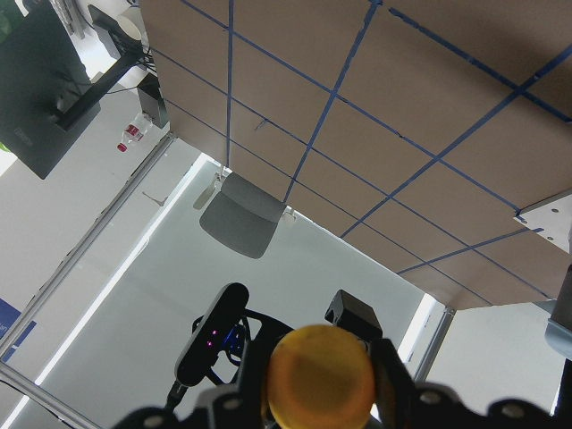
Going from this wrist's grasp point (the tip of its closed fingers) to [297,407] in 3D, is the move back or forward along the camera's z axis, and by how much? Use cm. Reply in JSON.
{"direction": "back", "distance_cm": 2.1}

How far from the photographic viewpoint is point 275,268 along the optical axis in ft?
8.24

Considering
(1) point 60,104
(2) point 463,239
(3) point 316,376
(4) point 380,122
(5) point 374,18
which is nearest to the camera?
(3) point 316,376

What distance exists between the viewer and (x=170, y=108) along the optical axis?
1.31m

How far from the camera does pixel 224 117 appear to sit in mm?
1158

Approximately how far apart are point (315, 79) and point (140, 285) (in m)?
1.97

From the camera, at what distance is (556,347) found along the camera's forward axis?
0.65 meters

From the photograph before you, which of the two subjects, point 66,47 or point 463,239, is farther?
point 66,47

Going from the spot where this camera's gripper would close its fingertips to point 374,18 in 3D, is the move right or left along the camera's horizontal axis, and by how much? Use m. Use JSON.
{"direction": "right", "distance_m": 0.117}

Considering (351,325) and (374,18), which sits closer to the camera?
(351,325)

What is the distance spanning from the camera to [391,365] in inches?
5.31

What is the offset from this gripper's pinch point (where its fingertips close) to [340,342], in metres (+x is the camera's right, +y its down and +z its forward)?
(0.007, -0.012, -0.011)

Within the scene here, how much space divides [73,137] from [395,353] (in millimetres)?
1452

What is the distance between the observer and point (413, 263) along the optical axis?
1326mm

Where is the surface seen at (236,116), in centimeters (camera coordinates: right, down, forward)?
(-13.8, -26.3, 111.8)

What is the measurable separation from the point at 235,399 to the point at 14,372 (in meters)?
1.67

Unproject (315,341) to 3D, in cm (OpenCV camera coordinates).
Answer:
(1.0, 4.6, 14.9)

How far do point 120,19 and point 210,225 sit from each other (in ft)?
4.95

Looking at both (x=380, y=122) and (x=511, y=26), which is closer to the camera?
(x=511, y=26)

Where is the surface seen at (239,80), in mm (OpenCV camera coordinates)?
(-110, -308, 958)

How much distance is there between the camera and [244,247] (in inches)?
95.71

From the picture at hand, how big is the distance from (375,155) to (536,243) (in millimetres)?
385

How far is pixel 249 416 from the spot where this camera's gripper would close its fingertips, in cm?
5.8

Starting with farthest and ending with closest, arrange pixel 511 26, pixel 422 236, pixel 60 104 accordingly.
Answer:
pixel 60 104 → pixel 422 236 → pixel 511 26

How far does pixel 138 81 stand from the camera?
1385 mm

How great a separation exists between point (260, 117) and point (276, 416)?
0.96 meters

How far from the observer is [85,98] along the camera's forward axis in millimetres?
1209
